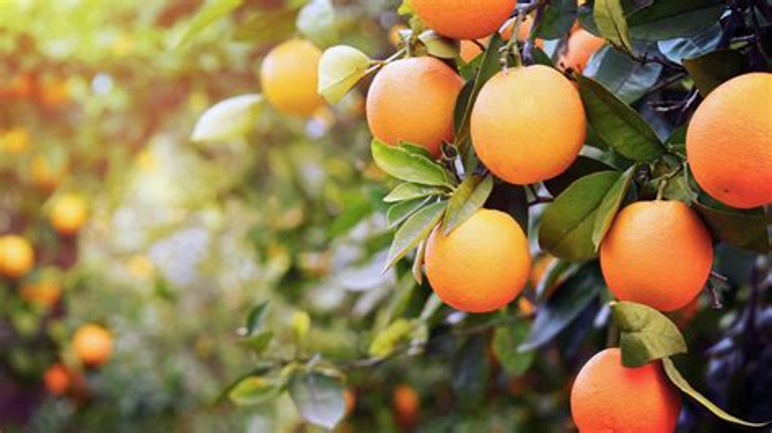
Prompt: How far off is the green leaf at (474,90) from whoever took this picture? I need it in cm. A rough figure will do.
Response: Maybe 91 centimetres.

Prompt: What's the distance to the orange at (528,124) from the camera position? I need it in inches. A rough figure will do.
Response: I'd estimate 34 inches.

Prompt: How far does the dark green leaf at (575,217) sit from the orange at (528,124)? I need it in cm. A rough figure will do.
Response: I'd say 9 centimetres.

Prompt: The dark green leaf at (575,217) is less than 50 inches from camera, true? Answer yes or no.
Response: Yes

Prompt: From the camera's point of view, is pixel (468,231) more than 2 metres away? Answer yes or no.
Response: No

